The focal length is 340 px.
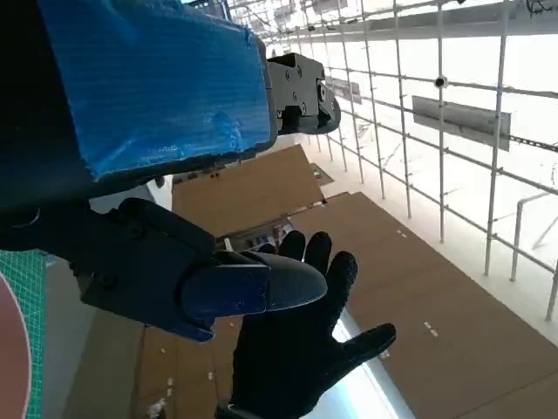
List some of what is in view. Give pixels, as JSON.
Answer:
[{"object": "railing", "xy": [440, 157]}]

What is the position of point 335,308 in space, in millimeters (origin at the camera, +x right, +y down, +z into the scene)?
(47, 79, 279)

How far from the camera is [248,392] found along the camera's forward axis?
26.8cm

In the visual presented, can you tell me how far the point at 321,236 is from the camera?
1.033ft

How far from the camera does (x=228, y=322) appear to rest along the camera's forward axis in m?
1.882

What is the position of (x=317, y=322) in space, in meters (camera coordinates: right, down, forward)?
(0.032, 0.090, 0.276)

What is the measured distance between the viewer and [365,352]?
0.276m

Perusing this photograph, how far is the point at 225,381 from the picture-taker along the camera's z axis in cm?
167.1

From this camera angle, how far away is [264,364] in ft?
0.892

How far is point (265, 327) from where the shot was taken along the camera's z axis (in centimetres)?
28.2

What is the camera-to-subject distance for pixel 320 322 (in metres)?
0.277
